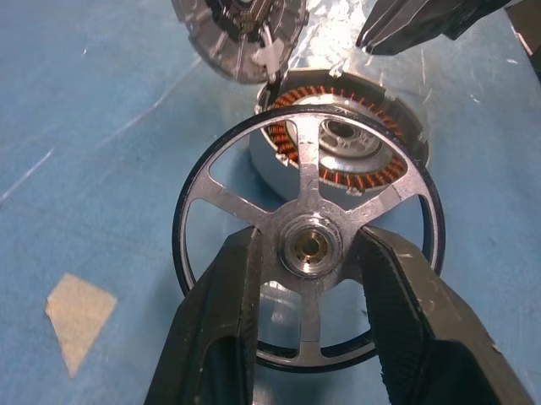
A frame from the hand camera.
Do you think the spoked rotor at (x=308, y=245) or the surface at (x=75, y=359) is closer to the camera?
That's the spoked rotor at (x=308, y=245).
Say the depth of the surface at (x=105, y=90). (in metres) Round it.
0.20 m from the camera.
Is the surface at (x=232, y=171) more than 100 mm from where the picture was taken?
yes
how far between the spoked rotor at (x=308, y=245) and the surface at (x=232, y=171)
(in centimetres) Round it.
Approximately 10 cm.
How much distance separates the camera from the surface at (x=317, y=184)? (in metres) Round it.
Depth: 0.10 m.
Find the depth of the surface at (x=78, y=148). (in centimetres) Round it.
Close to 17 cm.
